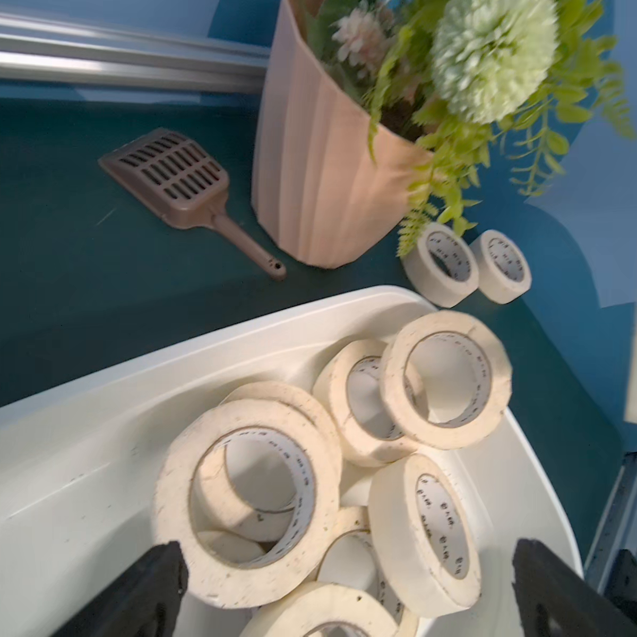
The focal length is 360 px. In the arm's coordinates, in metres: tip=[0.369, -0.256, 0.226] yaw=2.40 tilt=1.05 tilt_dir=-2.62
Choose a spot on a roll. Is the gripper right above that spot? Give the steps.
Roll: at (423, 542)
Where the gripper would land: (226, 539)
Error right in the picture ~ 0.130 m
Error up in the picture ~ -0.001 m
Picture right, in the arm's axes = (cos(yaw), sin(yaw)) = (cos(2.40), sin(2.40)) = (-0.737, 0.675)
Picture up, in the arm's axes = (-sin(yaw), cos(yaw)) = (-0.675, -0.737)
Move = error right * picture right + error up * picture up = 0.130 * (-0.737, 0.675) + (-0.001) * (-0.675, -0.737) = (-0.095, 0.088) m
Target = tip + move = (0.369, -0.256) + (-0.095, 0.088) = (0.274, -0.168) m
Distance to move = sqrt((-0.095)**2 + 0.088**2) = 0.129 m
Lined up (within 0.02 m)? 0.129 >= 0.02, so no
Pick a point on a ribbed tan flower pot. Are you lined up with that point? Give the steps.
Ribbed tan flower pot: at (327, 200)
Where the gripper would land: (226, 539)
Error right in the picture ~ 0.037 m
Error up in the picture ~ 0.253 m
Picture right, in the arm's axes = (cos(yaw), sin(yaw)) = (cos(2.40), sin(2.40)) = (-0.737, 0.675)
Picture up, in the arm's axes = (-sin(yaw), cos(yaw)) = (-0.675, -0.737)
Move = error right * picture right + error up * picture up = 0.037 * (-0.737, 0.675) + 0.253 * (-0.675, -0.737) = (-0.198, -0.161) m
Target = tip + move = (0.369, -0.256) + (-0.198, -0.161) = (0.171, -0.417) m
Distance to move = sqrt((-0.198)**2 + (-0.161)**2) = 0.255 m
Lined up (within 0.02 m)? 0.255 >= 0.02, so no
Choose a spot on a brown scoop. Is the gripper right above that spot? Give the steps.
Brown scoop: at (172, 175)
Where the gripper would land: (226, 539)
Error right in the picture ~ -0.094 m
Error up in the picture ~ 0.279 m
Picture right, in the arm's axes = (cos(yaw), sin(yaw)) = (cos(2.40), sin(2.40)) = (-0.737, 0.675)
Picture up, in the arm's axes = (-sin(yaw), cos(yaw)) = (-0.675, -0.737)
Move = error right * picture right + error up * picture up = -0.094 * (-0.737, 0.675) + 0.279 * (-0.675, -0.737) = (-0.119, -0.269) m
Target = tip + move = (0.369, -0.256) + (-0.119, -0.269) = (0.250, -0.525) m
Distance to move = sqrt((-0.119)**2 + (-0.269)**2) = 0.294 m
Lined up (within 0.02 m)? 0.294 >= 0.02, so no
